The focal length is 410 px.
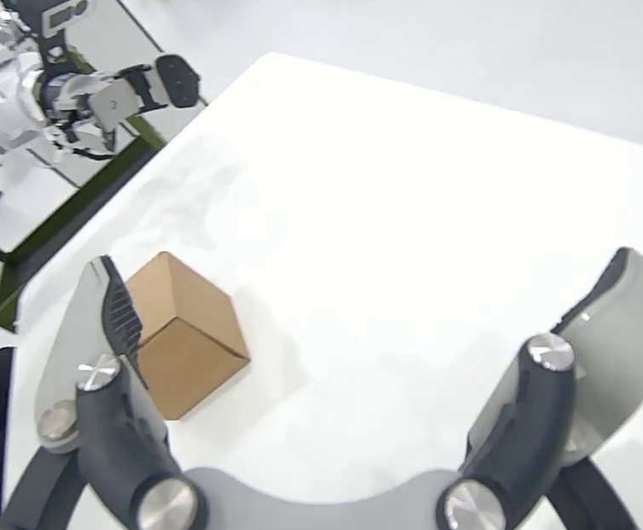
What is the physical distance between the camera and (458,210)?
29.9 cm

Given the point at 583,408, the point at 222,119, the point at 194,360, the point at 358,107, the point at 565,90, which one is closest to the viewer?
the point at 583,408

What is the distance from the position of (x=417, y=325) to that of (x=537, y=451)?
8.28 inches

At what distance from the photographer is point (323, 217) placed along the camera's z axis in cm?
38.0

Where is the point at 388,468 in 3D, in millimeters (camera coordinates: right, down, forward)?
(38, 115, 238)

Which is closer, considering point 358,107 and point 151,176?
point 358,107

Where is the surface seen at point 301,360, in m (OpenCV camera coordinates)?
(-0.015, 0.070, 0.312)

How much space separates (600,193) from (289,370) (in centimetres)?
24.8

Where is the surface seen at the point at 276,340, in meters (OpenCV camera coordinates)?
(-0.037, 0.059, 0.335)

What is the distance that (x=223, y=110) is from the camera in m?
0.634

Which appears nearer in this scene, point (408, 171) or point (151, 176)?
point (408, 171)

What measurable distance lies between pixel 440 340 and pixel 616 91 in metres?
1.143

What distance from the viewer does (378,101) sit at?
16.80 inches

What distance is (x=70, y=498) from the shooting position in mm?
78

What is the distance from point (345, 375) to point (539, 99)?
3.848 ft

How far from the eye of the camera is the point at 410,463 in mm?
232

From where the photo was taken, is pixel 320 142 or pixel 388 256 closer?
pixel 388 256

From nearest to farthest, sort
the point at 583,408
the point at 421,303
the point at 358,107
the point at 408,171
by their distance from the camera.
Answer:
the point at 583,408 → the point at 421,303 → the point at 408,171 → the point at 358,107

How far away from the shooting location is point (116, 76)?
1.367ft

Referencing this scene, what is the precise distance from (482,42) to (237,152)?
1.287 metres

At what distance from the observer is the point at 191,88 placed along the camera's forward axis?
0.430 m

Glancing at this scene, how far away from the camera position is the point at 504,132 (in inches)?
12.22

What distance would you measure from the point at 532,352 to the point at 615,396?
0.72 inches
